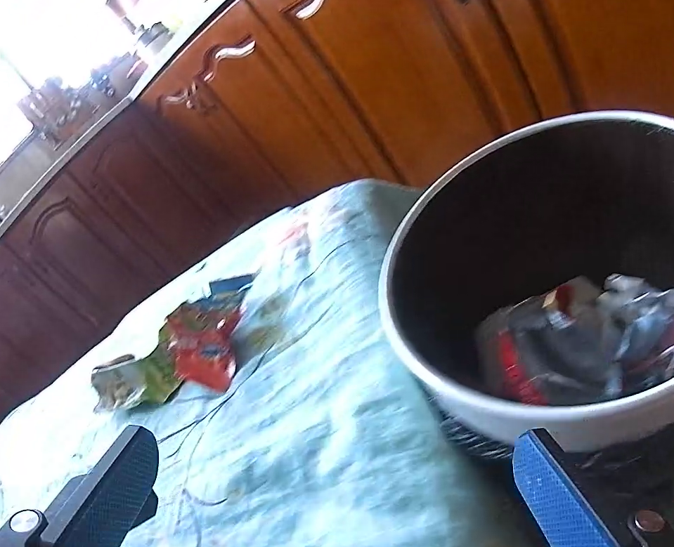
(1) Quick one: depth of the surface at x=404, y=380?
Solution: About 196 mm
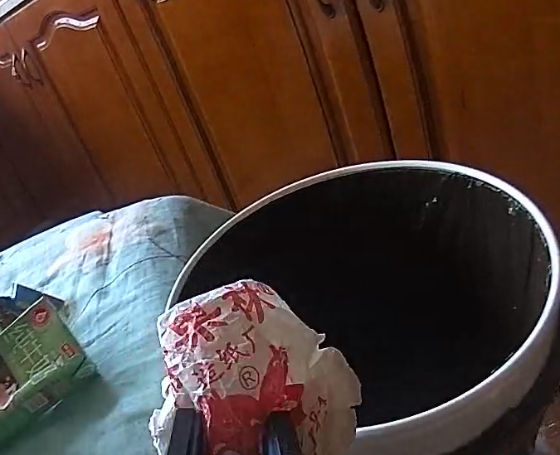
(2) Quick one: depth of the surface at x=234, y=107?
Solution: About 855 mm
